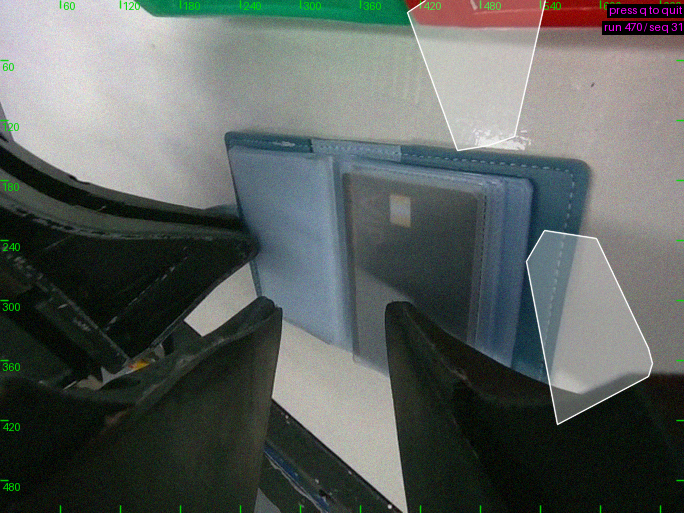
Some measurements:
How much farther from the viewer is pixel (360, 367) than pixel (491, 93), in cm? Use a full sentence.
In this image, pixel (360, 367) is behind pixel (491, 93) by roughly 9.0 cm.
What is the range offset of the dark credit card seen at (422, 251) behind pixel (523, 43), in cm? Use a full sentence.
Seen from the camera, the dark credit card seen at (422, 251) lies further off than pixel (523, 43) by about 3.8 cm.
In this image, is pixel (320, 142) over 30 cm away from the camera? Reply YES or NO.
NO
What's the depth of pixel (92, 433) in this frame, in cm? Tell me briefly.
The camera sees pixel (92, 433) at a depth of 4.3 cm.
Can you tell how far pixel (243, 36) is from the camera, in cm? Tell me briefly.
The distance between the lens and pixel (243, 36) is 17.7 cm.
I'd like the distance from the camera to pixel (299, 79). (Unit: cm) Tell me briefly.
The distance from the camera to pixel (299, 79) is 16.5 cm.
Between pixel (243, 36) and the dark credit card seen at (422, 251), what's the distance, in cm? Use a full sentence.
The actual distance between pixel (243, 36) and the dark credit card seen at (422, 251) is close to 11.9 cm.
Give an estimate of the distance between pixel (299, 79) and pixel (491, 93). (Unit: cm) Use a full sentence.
Taking depth into account, pixel (299, 79) and pixel (491, 93) are 7.8 cm apart.
